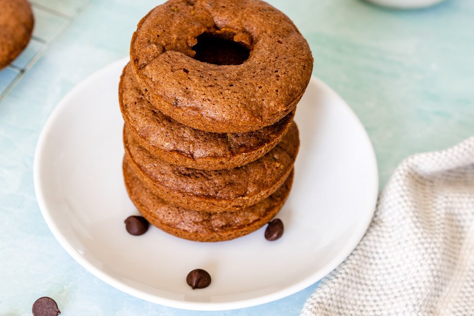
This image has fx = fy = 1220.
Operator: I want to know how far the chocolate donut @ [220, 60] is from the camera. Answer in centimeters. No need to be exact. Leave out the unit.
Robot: 56
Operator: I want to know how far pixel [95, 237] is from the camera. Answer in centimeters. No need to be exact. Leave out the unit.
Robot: 57
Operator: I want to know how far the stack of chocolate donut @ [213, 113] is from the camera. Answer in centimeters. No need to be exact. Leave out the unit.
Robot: 51
